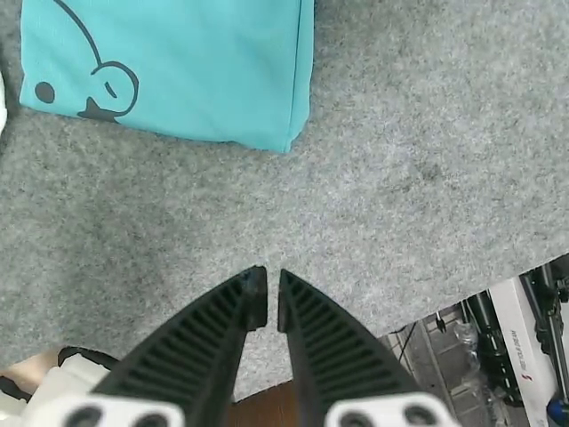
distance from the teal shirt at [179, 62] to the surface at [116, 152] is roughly 66 mm
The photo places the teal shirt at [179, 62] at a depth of 212 mm.
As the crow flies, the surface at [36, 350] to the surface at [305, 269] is 180 mm.
